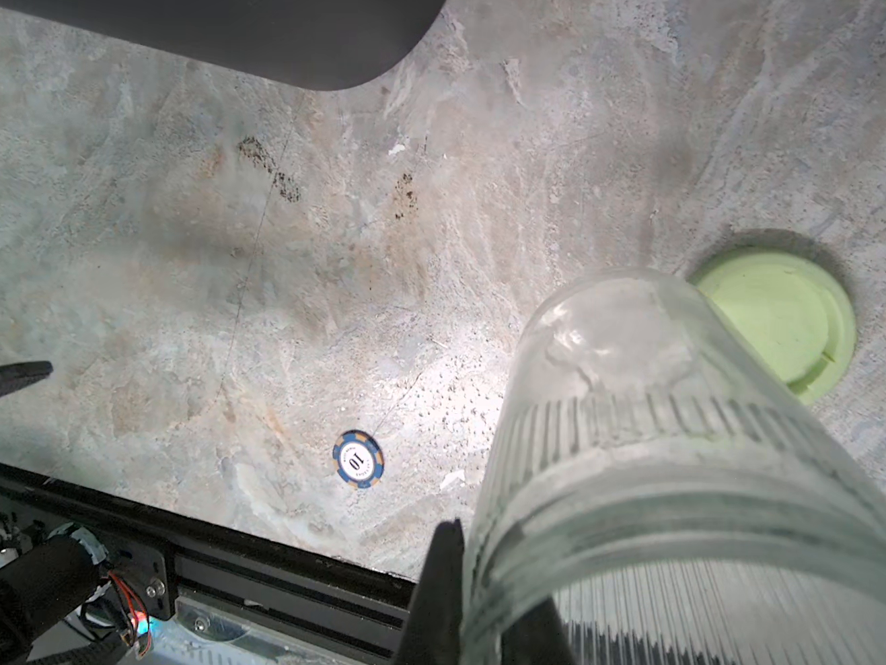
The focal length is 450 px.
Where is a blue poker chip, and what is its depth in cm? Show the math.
Position in the image: (355, 453)
Endpoints: (342, 434), (373, 483)
Size in the image = sqrt((373 - 342)^2 + (483 - 434)^2) = 58 px
Actual size ≈ 4.0 cm
Depth = focal length * actual size / size in the image = 450 * 4.0 / 58 = 31.0 cm
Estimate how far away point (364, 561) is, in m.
0.340
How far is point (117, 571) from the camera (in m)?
0.398
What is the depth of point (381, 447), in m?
0.318
